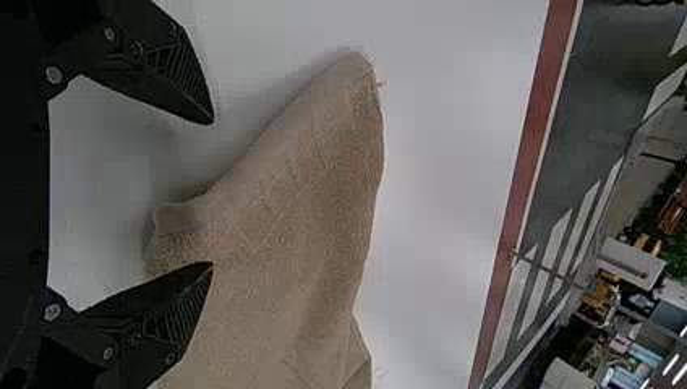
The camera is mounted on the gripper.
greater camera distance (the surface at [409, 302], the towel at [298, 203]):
The surface at [409, 302].
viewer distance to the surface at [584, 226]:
209.7in.
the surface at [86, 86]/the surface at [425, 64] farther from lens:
The surface at [425, 64].
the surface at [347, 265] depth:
12.3in.
